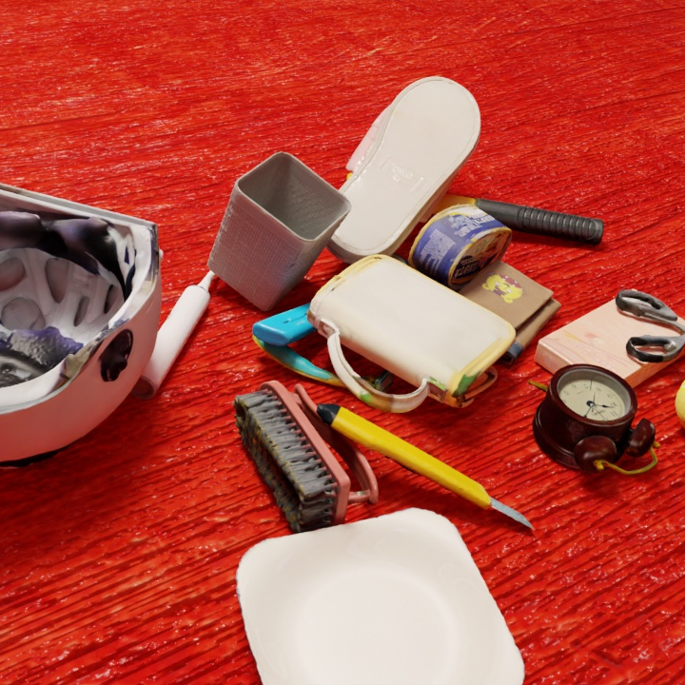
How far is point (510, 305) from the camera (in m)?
0.848
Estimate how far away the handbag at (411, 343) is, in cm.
76.1
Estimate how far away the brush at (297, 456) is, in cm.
67.5
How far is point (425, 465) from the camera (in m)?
0.666
